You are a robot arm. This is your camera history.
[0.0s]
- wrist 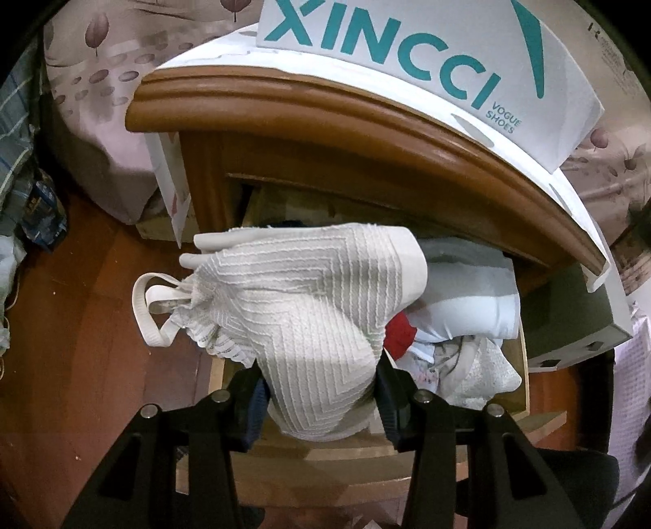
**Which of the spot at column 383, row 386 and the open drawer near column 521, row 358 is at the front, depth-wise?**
the spot at column 383, row 386

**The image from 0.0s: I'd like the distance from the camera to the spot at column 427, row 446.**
about 5.2 centimetres

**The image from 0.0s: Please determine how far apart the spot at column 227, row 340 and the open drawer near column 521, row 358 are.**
about 34.4 centimetres

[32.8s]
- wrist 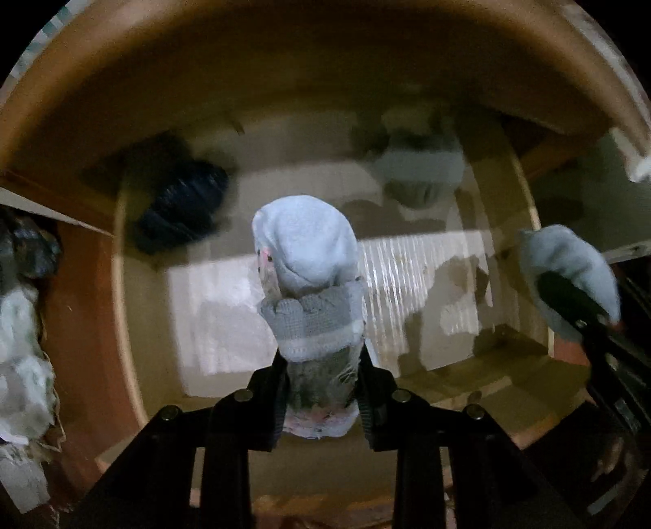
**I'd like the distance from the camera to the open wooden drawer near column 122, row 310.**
about 16.3 centimetres

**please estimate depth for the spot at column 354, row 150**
about 22.9 centimetres

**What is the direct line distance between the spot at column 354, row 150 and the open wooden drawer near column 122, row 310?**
about 26.4 centimetres

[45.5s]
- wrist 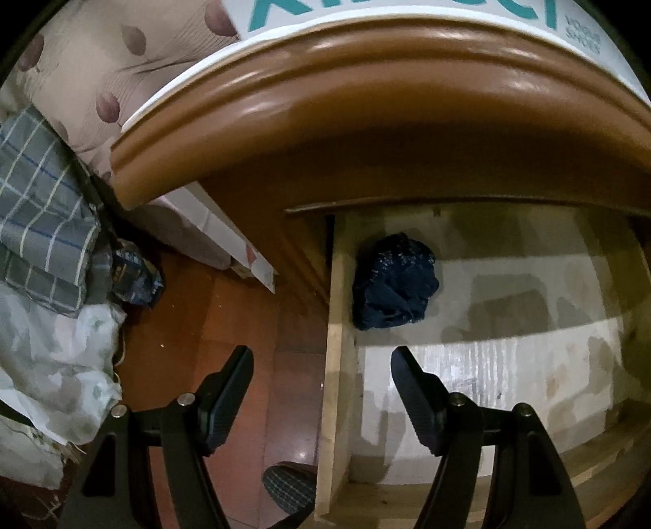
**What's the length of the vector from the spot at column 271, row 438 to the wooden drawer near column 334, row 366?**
about 41.3 centimetres

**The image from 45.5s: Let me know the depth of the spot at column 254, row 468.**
about 41.7 centimetres

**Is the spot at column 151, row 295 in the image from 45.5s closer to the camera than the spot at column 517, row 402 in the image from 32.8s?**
no

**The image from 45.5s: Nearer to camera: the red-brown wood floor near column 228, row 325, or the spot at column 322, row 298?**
the spot at column 322, row 298

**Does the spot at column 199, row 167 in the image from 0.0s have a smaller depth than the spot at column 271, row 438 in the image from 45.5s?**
yes

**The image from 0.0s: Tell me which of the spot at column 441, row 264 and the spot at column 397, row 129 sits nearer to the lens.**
the spot at column 397, row 129

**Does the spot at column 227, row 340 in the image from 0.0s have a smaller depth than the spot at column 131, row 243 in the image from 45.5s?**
yes

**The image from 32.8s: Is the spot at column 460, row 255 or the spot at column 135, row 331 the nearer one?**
the spot at column 135, row 331

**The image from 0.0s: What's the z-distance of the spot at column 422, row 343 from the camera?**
about 25.6 centimetres

